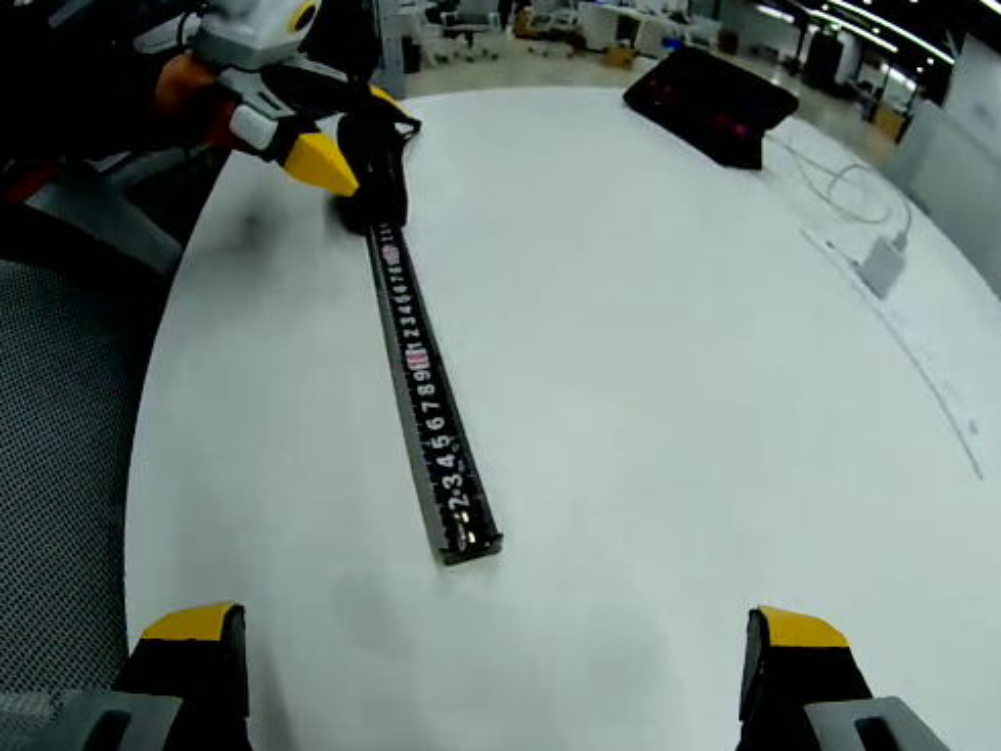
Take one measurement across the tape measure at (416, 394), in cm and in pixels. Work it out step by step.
True size ~ 2.6 cm
Edges: (398, 400), (449, 384)
Apparent size = sqrt((449 - 398)**2 + (400 - 384)**2) = 53 px
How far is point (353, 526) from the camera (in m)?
0.181
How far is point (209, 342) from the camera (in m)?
0.249
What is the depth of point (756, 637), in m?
0.085
